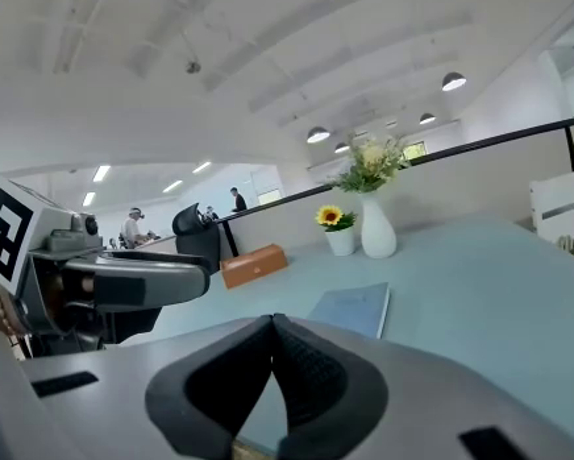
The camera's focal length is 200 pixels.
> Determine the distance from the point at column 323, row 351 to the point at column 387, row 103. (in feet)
22.7
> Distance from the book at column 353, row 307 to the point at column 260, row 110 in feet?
16.0
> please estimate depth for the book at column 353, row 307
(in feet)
1.2
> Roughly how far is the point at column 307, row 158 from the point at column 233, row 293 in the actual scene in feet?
20.0
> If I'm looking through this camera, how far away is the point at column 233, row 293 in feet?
2.1
